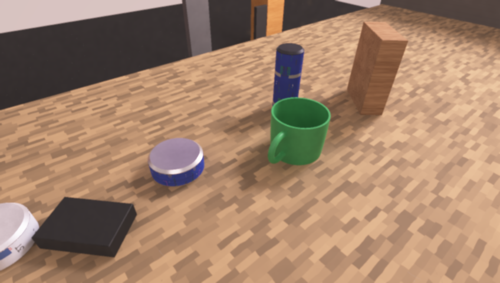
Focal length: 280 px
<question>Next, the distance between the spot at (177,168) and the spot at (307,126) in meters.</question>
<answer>approximately 0.249 m</answer>
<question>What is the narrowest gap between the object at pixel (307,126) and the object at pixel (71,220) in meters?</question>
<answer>approximately 0.200 m</answer>
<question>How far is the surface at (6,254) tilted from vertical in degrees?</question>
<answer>approximately 0 degrees</answer>
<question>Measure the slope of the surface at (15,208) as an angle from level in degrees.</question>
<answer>approximately 1 degree</answer>
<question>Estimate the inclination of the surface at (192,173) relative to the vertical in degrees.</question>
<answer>approximately 0 degrees</answer>
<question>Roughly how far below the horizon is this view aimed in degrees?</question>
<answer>approximately 38 degrees</answer>
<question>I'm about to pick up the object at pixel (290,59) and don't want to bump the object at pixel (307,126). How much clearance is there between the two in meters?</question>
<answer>approximately 0.062 m</answer>
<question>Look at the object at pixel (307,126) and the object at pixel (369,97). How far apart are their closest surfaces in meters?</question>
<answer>approximately 0.140 m</answer>
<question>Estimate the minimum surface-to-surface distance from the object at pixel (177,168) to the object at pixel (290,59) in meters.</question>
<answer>approximately 0.204 m</answer>
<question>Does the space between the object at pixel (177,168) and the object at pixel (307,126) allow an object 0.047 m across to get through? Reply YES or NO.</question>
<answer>YES</answer>
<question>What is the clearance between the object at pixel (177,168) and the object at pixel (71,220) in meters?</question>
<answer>approximately 0.057 m</answer>
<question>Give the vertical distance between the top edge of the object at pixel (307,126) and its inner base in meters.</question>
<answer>approximately 0.070 m</answer>
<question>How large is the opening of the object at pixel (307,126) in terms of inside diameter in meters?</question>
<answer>approximately 0.090 m</answer>
